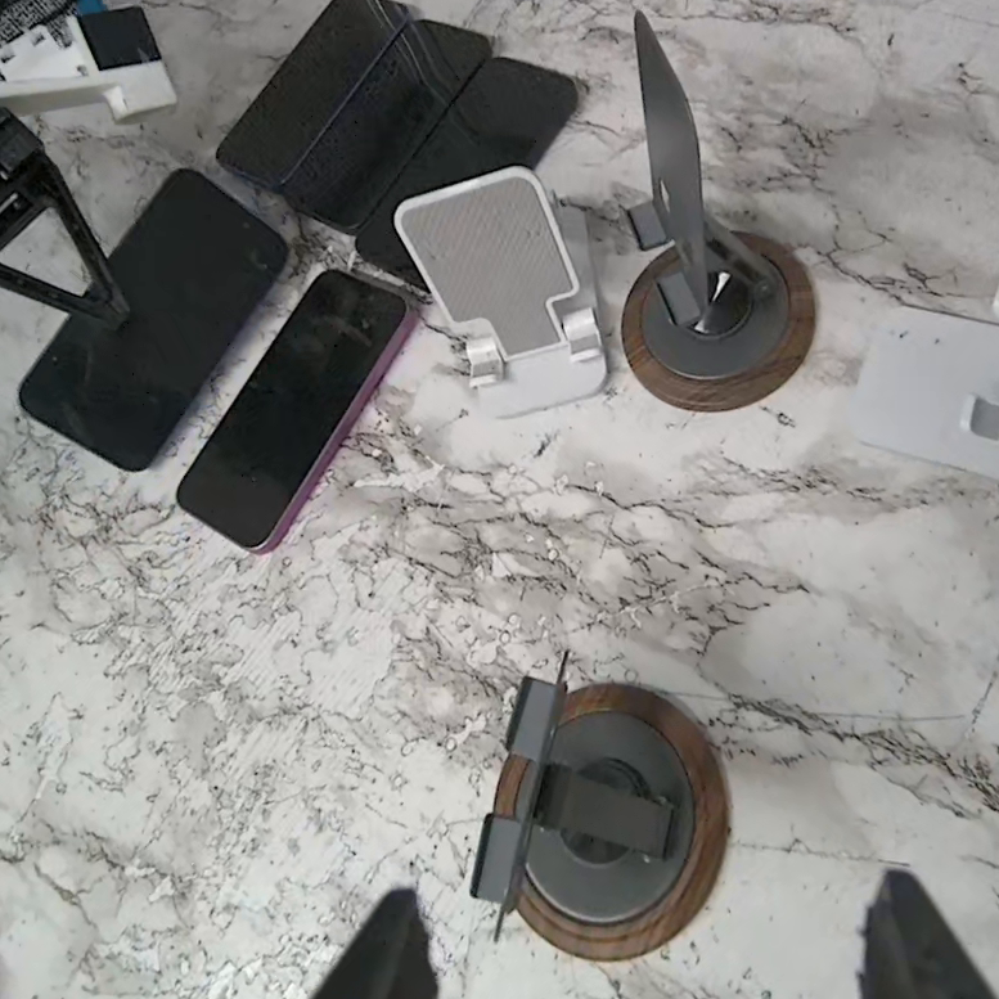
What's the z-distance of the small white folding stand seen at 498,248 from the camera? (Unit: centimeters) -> The camera is 38.0 cm from the small white folding stand seen at 498,248.
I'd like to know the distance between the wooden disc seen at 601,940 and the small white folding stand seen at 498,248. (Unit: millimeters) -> 263 mm
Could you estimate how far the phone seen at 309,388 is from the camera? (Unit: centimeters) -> Estimated at 45.9 cm.
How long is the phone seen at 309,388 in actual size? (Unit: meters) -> Around 0.146 m, longest side.
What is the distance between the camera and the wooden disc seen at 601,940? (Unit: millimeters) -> About 317 mm.
